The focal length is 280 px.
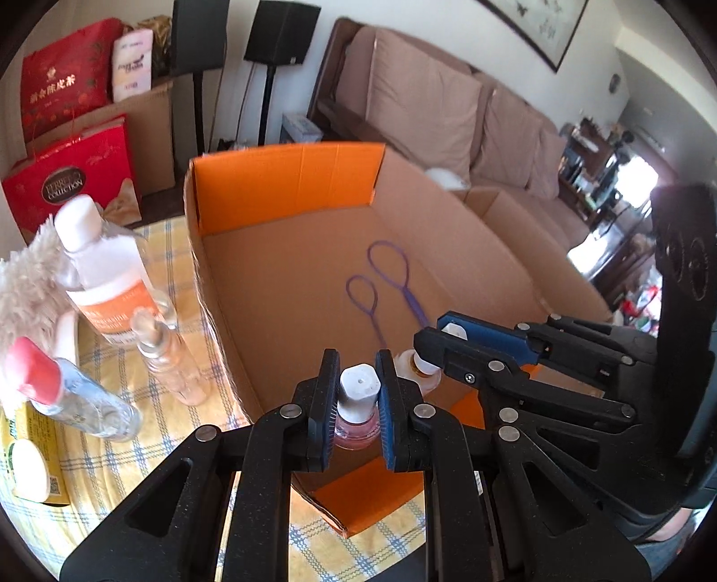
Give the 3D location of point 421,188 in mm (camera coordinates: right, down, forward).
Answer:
(79, -122, 312)

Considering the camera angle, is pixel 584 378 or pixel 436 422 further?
pixel 584 378

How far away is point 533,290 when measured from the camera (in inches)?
9.02

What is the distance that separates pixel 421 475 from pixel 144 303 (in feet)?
0.663

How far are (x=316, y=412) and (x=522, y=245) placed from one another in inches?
20.49

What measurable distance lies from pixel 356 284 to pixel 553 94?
2.368 meters

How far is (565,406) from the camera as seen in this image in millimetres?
69

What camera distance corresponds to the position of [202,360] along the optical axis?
198 millimetres

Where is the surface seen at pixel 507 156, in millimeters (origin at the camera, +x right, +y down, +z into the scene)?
(787, -689, 1157)

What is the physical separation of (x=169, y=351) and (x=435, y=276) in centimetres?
28.7

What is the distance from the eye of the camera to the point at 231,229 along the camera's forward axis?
0.287 meters

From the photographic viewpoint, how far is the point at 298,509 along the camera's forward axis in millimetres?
148

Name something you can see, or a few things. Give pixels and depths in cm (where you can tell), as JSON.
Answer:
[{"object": "large white-capped bottle", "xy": [105, 268]}, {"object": "sofa", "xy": [448, 116], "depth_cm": 83.9}, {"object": "yellow checked cloth", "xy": [126, 452]}, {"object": "fluffy duster", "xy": [26, 286]}, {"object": "small glass bottle", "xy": [170, 358]}, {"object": "red-capped clear bottle", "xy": [71, 394]}]

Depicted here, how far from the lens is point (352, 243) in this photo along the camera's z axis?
328mm

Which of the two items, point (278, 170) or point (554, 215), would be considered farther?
point (554, 215)

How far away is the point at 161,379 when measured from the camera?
0.125 metres

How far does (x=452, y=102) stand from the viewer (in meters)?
0.829

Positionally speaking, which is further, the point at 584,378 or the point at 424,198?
the point at 424,198
